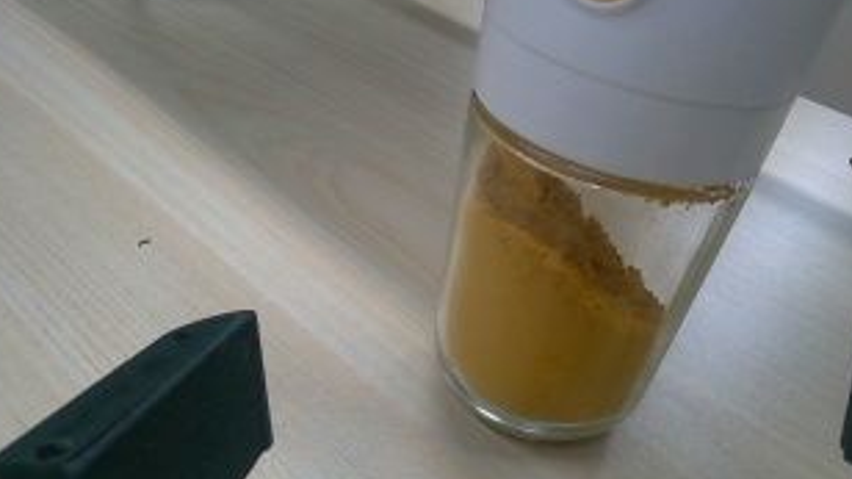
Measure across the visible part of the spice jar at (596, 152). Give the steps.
True size ≈ 5.0 cm
Opposite edges: (476, 93), (732, 219)
Apparent size = sqrt((732 - 476)^2 + (219 - 93)^2) = 285 px
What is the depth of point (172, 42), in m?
0.27
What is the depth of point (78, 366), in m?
0.13
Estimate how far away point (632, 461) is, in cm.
14.6
